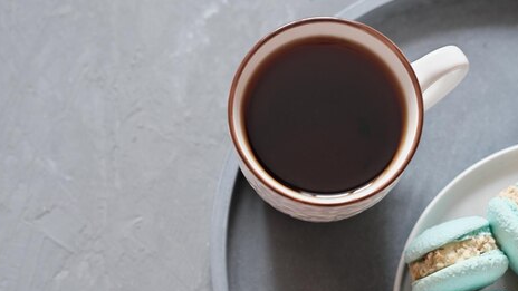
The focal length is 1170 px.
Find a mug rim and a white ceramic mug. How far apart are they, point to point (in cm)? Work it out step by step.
Mug rim: at (342, 195), depth ≈ 51.2 cm
White ceramic mug: at (415, 100), depth ≈ 49.8 cm
Offset in the image plane ≈ 5.0 cm
Depth offset = 51.2 − 49.8 = 1.4 cm
Straight-line distance = √(offset in the image plane² + depth offset²) = √(5.0² + 1.4²) = 5.2 cm
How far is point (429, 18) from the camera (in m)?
0.57
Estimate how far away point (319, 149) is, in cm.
51.4
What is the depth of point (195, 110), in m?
0.58
